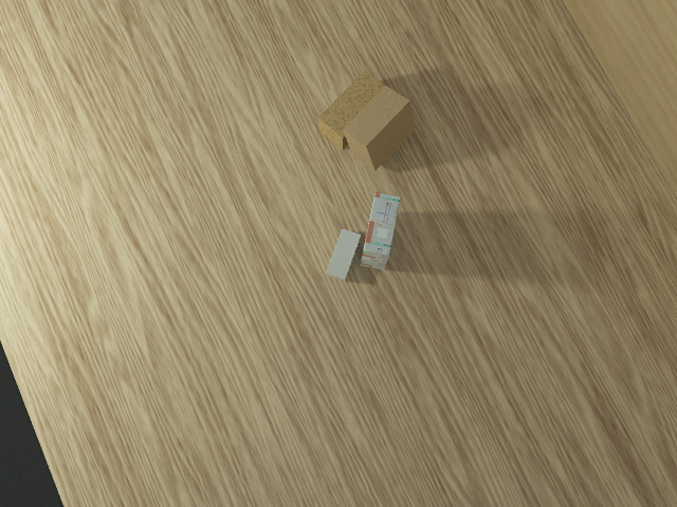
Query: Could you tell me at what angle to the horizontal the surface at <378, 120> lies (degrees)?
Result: 19
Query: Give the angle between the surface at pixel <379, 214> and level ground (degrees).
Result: 0
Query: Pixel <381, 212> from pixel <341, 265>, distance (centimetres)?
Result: 12.2
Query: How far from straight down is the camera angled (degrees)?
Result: 11
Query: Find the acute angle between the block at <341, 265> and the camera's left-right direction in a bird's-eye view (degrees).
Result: 71
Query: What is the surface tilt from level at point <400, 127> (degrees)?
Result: 71
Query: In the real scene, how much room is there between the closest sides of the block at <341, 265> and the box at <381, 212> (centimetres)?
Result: 0.8
